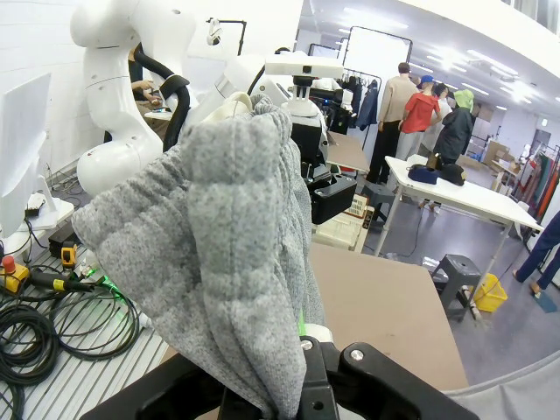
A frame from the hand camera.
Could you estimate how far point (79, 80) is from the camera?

265 centimetres

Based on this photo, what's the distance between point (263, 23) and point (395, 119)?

212 centimetres

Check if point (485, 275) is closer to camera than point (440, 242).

yes

